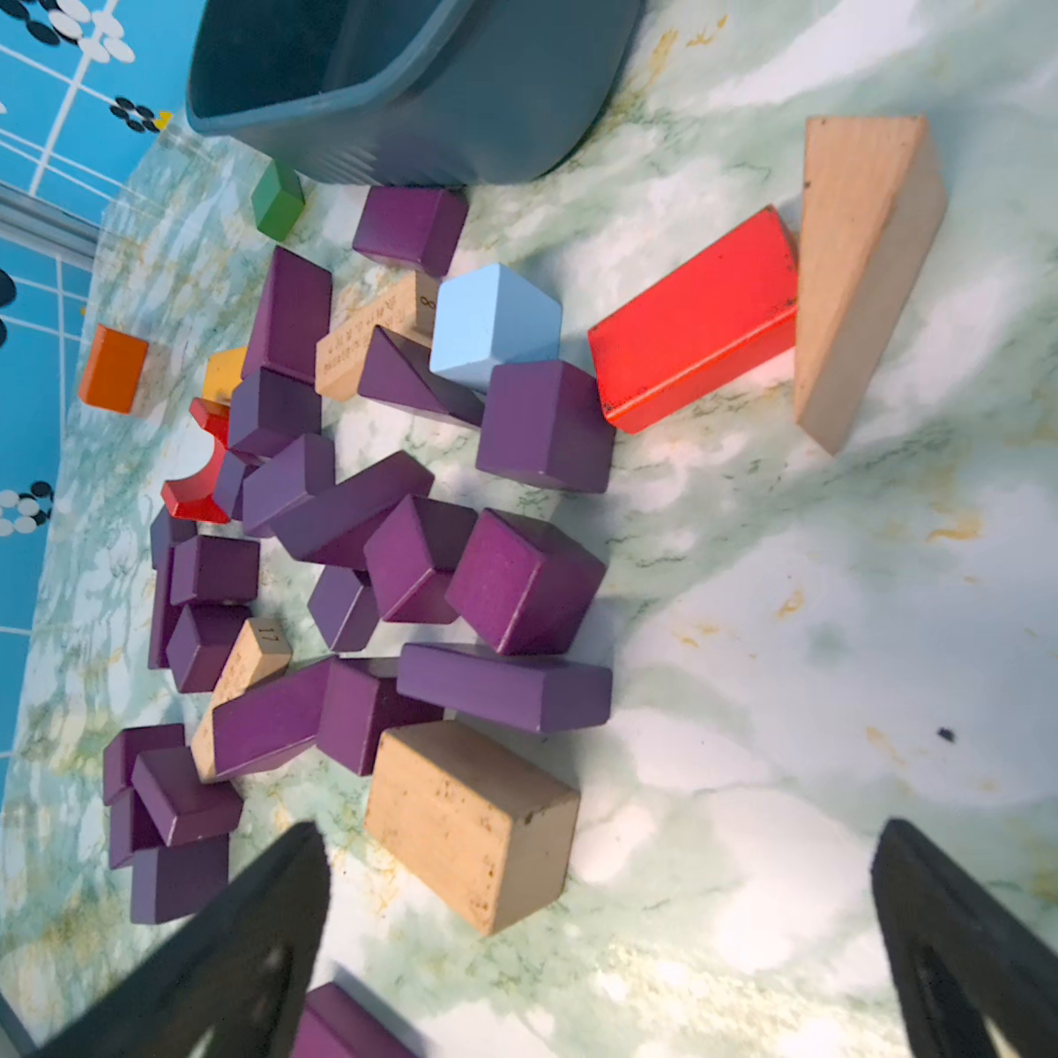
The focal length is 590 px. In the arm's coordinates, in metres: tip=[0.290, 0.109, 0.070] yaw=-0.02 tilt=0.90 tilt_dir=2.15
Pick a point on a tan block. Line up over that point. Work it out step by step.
Tan block: at (470, 821)
Going straight down, the gripper lands at: (733, 793)
Error right in the image ≈ -0.061 m
Error up in the image ≈ -0.009 m
Image right, in the arm's axes = (cos(yaw), sin(yaw)) = (cos(-0.02), sin(-0.02)) = (1.000, -0.020)
Image up, in the arm's axes = (-sin(yaw), cos(yaw)) = (0.020, 1.000)
Move = error right × image right + error up × image up = -0.061 × (1.000, -0.020) + (-0.009) × (0.020, 1.000) = (-0.061, -0.008) m
Target = tip + move = (0.290, 0.109) + (-0.061, -0.008) = (0.229, 0.101) m
Length of the move = √((-0.061)² + (-0.008)²) = 0.062 m
Already lined up (within 0.02 m)? 0.062 ≥ 0.02, so no
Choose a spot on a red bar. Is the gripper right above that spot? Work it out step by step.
Red bar: at (699, 320)
Going straight down, the gripper lands at: (733, 793)
Error right in the image ≈ 0.003 m
Error up in the image ≈ 0.110 m
Image right, in the arm's axes = (cos(yaw), sin(yaw)) = (cos(-0.02), sin(-0.02)) = (1.000, -0.020)
Image up, in the arm's axes = (-sin(yaw), cos(yaw)) = (0.020, 1.000)
Move = error right × image right + error up × image up = 0.003 × (1.000, -0.020) + 0.110 × (0.020, 1.000) = (0.005, 0.110) m
Target = tip + move = (0.290, 0.109) + (0.005, 0.110) = (0.295, 0.219) m
Length of the move = √(0.005² + 0.110²) = 0.110 m
Lined up (within 0.02 m)? 0.110 ≥ 0.02, so no
